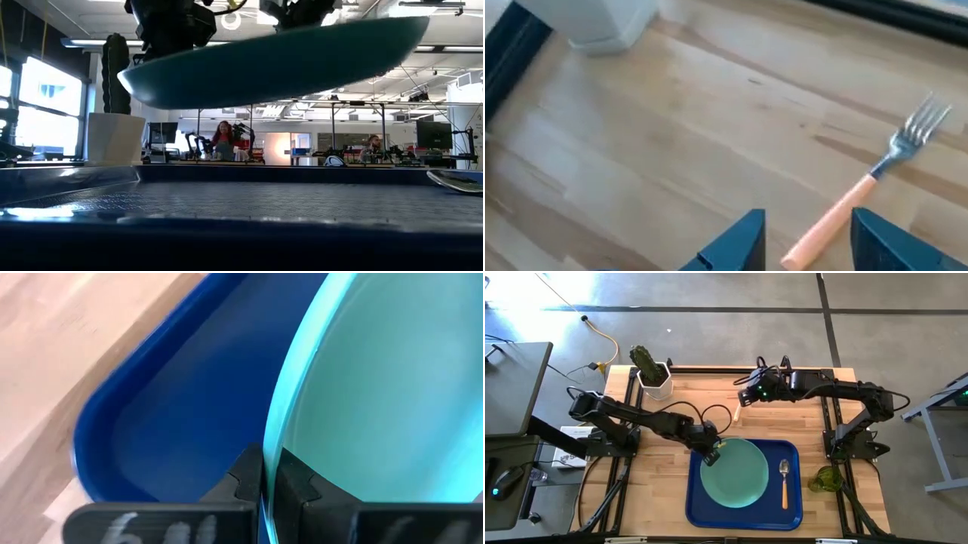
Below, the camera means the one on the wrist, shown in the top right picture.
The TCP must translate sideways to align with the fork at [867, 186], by 7 centimetres right.
